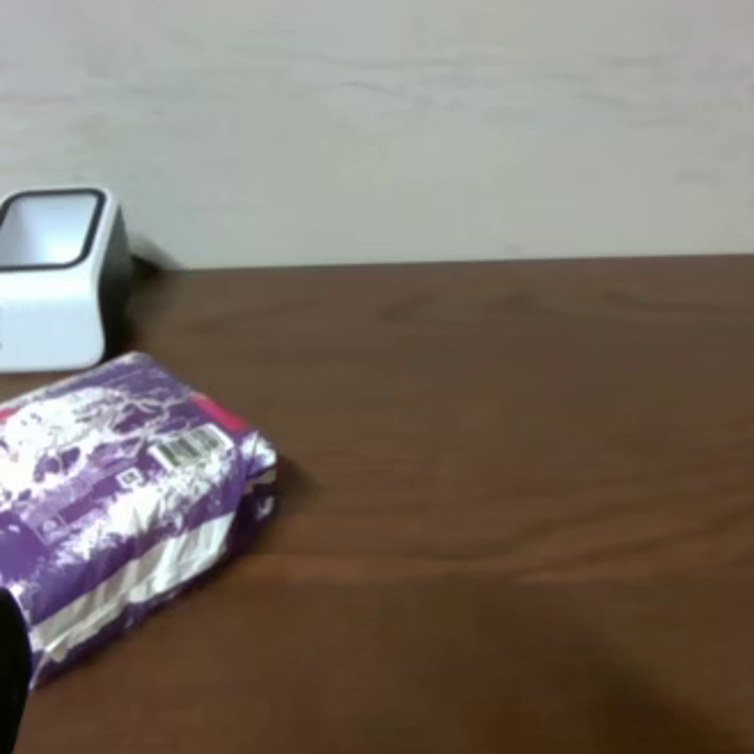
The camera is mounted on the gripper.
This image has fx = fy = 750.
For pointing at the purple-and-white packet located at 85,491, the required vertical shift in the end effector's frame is down.
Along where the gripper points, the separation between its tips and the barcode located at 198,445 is 19.6 centimeters.
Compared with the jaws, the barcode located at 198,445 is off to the left.
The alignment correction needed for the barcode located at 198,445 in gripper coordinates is 8.0 centimeters to the left and 8.2 centimeters down.
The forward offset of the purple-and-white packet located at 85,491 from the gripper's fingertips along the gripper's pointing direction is 16.5 centimeters.
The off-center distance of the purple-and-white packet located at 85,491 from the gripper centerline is 11.5 centimeters to the left.
